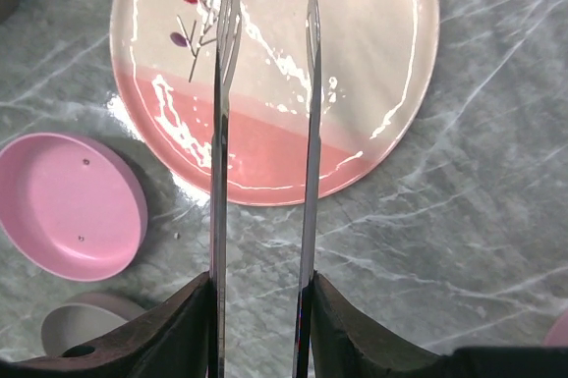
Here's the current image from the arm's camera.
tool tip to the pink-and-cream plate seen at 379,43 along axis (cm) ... 16.4
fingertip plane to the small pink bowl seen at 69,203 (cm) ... 12.3
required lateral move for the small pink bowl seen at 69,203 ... left
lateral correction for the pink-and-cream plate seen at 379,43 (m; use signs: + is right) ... 0.069
